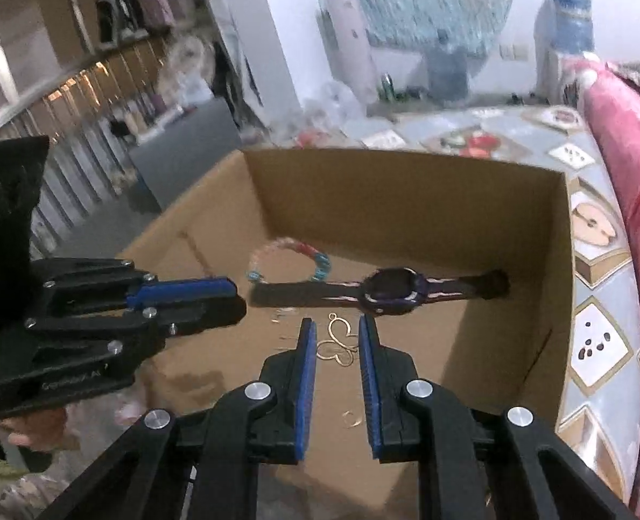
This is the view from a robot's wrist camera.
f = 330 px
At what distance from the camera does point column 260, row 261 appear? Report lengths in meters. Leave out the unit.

0.360

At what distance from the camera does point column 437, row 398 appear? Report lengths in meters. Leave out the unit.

0.076

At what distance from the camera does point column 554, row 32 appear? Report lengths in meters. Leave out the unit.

1.190

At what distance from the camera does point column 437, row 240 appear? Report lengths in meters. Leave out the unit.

0.274

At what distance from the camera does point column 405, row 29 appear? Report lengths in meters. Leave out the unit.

1.643

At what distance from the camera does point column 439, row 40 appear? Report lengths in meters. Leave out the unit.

1.579

